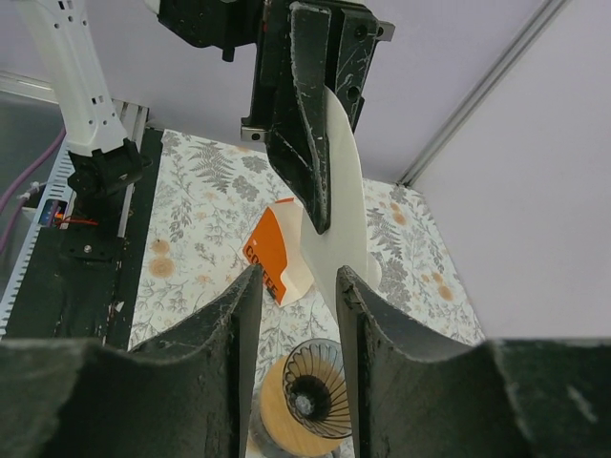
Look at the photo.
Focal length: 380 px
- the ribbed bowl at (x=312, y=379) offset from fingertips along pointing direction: 7 centimeters
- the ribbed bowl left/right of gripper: Right
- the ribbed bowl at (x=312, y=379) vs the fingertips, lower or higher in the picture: Lower
